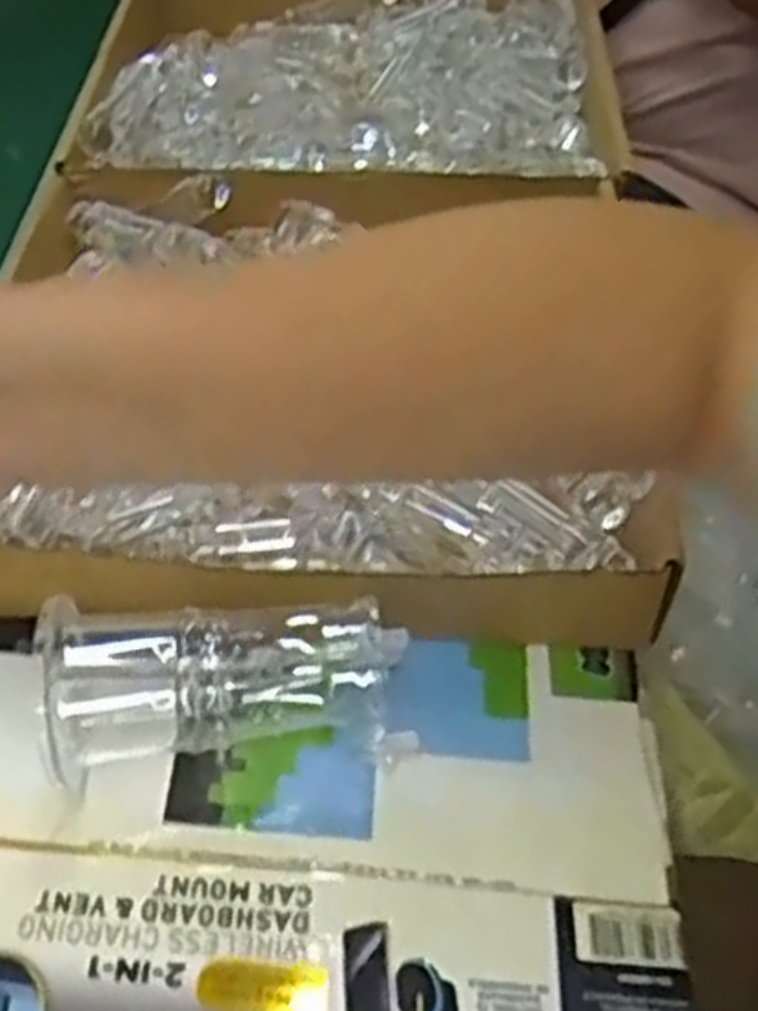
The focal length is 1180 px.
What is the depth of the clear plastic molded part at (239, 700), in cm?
45.0
